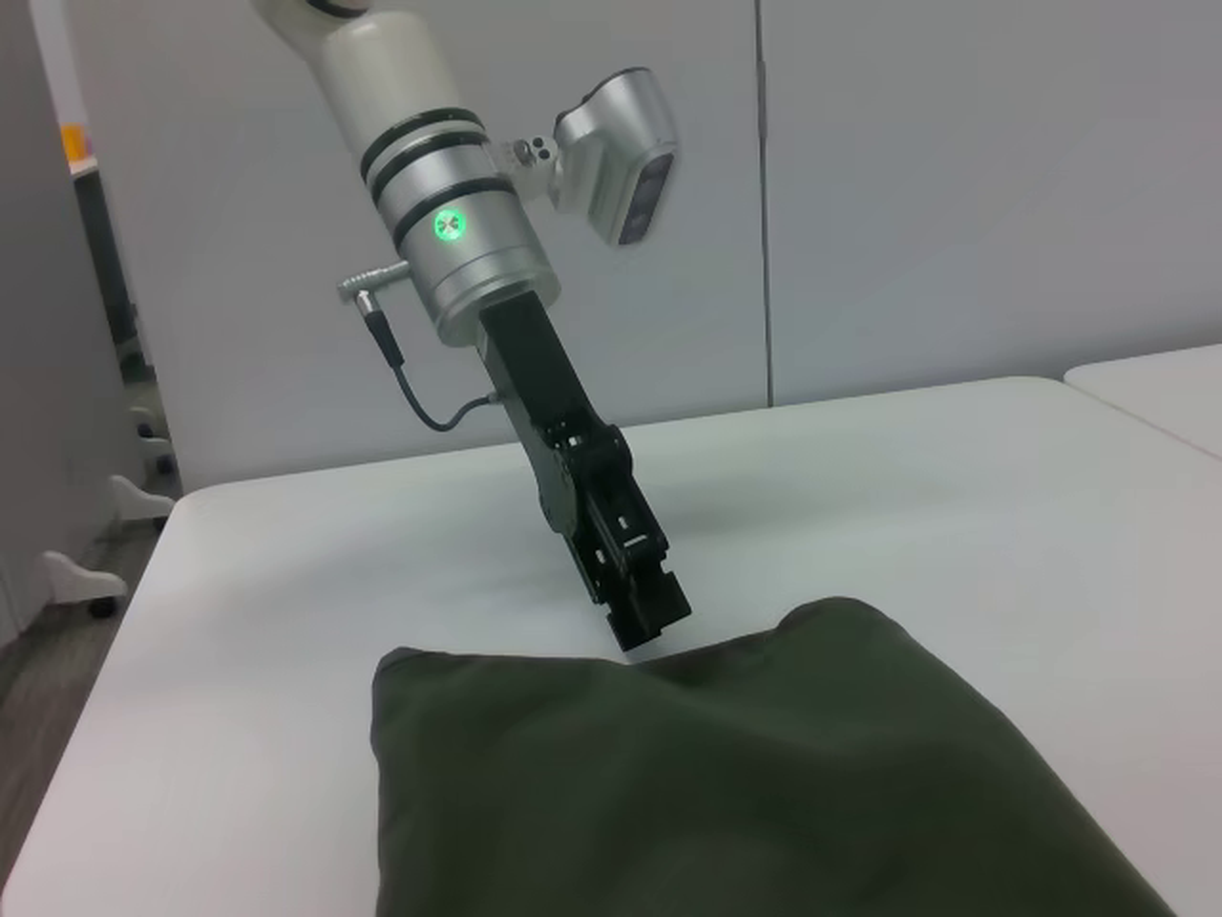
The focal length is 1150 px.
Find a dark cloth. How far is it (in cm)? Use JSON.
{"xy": [799, 768], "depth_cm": 39.9}
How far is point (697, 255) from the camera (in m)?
0.767
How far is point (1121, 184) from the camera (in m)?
0.811
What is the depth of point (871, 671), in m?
0.443
